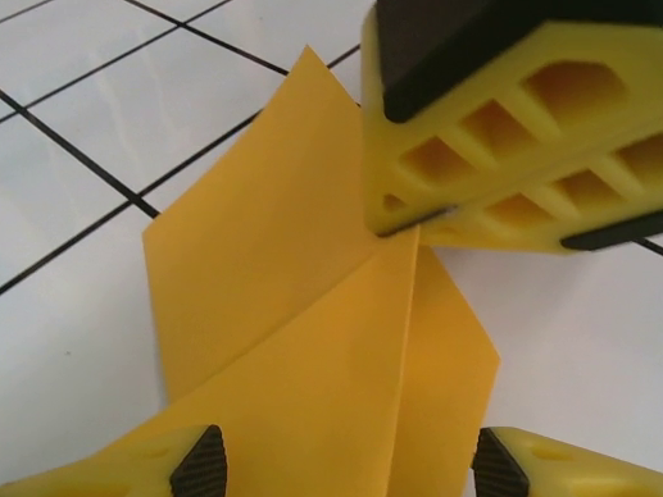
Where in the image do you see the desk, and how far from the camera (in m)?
[50,122], 0.245 m

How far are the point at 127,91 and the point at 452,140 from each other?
0.739 ft

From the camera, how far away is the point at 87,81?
10.47 inches

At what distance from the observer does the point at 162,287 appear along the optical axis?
176 millimetres

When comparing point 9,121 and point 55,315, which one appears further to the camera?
point 9,121

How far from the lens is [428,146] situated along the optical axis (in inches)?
3.52

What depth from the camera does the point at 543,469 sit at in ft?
0.232

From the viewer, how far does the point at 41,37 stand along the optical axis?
29.9 cm

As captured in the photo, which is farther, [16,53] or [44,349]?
[16,53]

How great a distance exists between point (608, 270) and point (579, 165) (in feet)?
0.359

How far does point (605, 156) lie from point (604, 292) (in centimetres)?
10.6

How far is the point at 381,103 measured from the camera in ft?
0.244

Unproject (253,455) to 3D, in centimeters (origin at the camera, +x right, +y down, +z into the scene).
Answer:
(-2.0, 5.3, 12.8)

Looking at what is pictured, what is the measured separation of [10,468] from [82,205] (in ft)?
0.338

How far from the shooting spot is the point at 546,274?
16.6 centimetres

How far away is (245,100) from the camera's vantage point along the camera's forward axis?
0.799ft

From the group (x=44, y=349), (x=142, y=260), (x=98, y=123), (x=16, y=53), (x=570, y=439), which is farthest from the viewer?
(x=16, y=53)

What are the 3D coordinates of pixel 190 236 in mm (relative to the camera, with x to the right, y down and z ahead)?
(-51, -4, 187)
